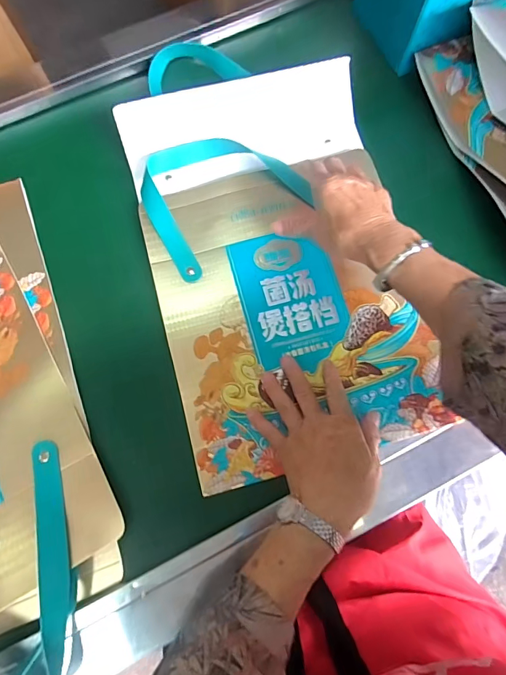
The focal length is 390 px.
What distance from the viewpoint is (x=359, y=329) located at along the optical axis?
0.442 metres

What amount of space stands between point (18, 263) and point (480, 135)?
1.897ft

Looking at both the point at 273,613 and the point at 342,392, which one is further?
the point at 342,392

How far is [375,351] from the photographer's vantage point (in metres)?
0.433

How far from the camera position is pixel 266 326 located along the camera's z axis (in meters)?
0.441

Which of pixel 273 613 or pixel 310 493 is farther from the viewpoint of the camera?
pixel 310 493

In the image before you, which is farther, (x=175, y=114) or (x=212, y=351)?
(x=175, y=114)

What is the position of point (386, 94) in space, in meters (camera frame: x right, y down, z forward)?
(0.176, -0.320, 0.518)

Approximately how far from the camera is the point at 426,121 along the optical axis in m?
0.511

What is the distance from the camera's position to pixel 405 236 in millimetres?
349

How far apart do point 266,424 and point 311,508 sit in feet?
0.345

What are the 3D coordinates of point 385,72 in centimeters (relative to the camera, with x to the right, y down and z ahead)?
(17.6, -35.3, 52.5)

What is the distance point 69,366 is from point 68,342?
0.090 feet

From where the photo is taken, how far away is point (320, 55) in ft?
1.779

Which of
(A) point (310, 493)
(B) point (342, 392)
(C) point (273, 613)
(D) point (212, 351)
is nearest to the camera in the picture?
(C) point (273, 613)

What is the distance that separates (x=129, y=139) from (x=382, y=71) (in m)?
0.346

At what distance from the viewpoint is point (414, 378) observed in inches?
16.29

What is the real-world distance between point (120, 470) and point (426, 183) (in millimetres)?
492

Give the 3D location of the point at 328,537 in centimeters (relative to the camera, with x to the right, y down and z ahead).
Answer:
(5.8, 15.4, 30.3)

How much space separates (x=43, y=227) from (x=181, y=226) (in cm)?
17.1

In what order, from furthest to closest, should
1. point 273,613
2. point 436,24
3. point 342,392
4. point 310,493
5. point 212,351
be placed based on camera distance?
point 436,24
point 212,351
point 342,392
point 310,493
point 273,613

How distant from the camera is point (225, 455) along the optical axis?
1.329 feet

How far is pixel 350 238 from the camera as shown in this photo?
36.5 centimetres
